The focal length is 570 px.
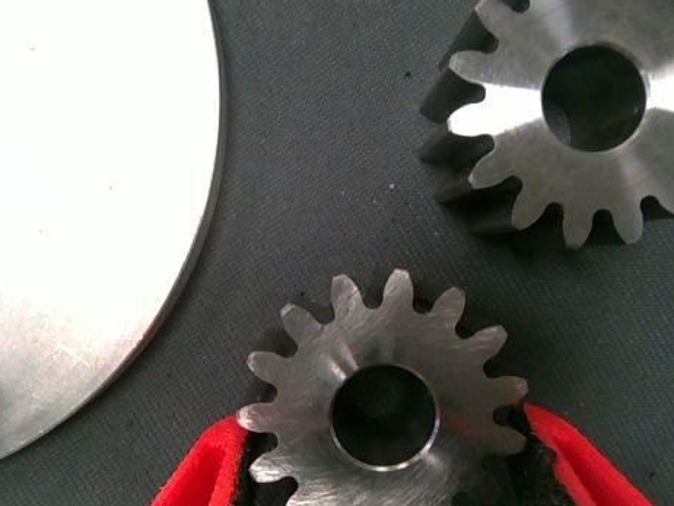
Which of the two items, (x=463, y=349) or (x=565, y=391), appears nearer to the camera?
(x=463, y=349)

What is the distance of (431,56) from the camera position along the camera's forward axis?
0.104 m

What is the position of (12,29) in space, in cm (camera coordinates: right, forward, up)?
(-5.4, 9.6, 3.7)

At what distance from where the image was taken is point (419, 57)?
4.10 inches

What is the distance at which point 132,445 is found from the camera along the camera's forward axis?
101 millimetres

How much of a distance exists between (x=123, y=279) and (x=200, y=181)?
0.021 m

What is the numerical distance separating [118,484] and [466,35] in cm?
9.6

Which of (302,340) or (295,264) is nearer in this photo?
(302,340)

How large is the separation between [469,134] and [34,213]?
7.2 cm

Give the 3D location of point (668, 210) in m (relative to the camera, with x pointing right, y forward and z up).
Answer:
(0.047, 0.080, 0.006)

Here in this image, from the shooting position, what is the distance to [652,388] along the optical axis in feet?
0.342

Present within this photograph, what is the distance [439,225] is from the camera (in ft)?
0.340

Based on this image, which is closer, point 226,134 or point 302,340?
point 302,340

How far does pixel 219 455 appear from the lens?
8.3cm

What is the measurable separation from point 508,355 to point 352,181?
0.043 meters

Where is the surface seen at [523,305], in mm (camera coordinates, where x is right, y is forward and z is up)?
(34, 104, -10)

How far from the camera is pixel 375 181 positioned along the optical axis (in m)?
0.103

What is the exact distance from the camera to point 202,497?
0.261ft

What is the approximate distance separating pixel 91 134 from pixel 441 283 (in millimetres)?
66

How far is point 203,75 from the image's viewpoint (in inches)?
3.81

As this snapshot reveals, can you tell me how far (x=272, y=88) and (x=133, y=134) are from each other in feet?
0.084
